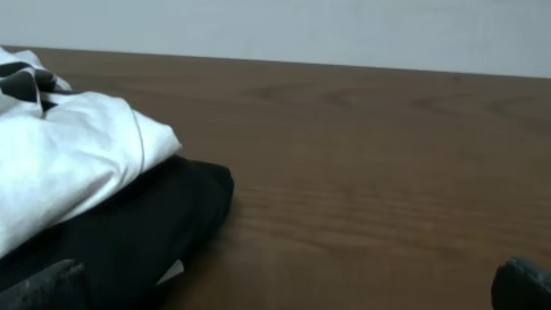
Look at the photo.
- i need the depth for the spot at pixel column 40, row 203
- 7.7 in
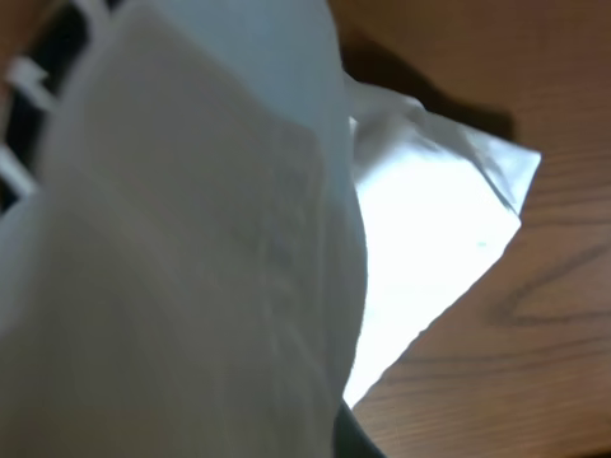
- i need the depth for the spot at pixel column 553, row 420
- 12.0 in
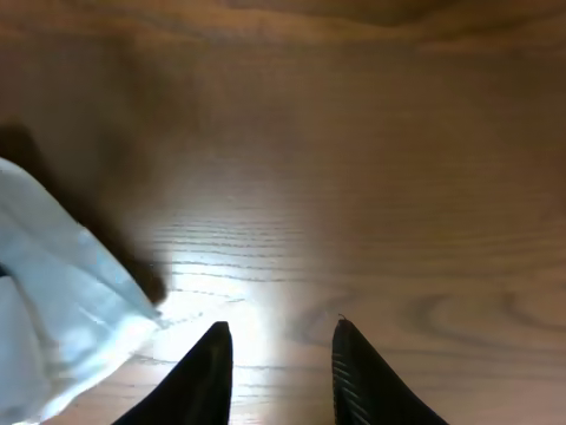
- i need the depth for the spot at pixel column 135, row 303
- 10.5 in
